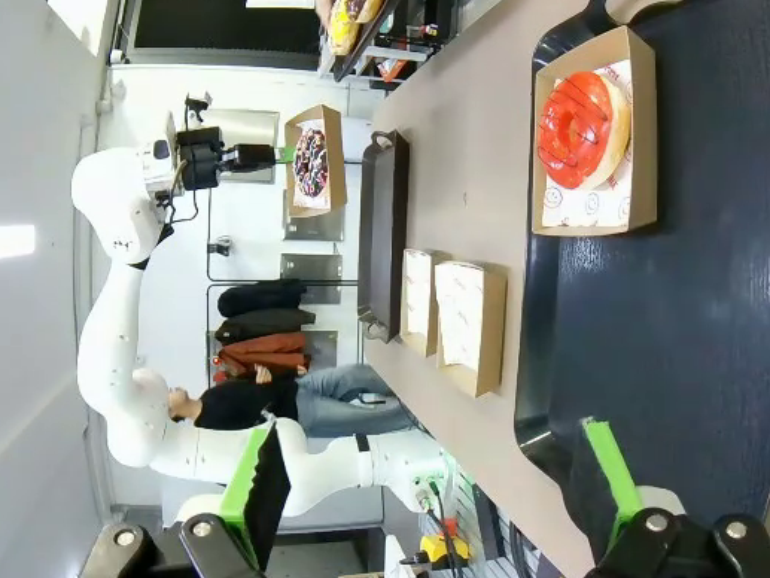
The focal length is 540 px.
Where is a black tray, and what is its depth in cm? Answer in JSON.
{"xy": [377, 221], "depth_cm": 114.3}
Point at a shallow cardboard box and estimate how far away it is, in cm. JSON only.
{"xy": [618, 43], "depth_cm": 34.0}
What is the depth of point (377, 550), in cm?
465.7
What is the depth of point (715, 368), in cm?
30.0
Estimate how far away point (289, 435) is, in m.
1.14
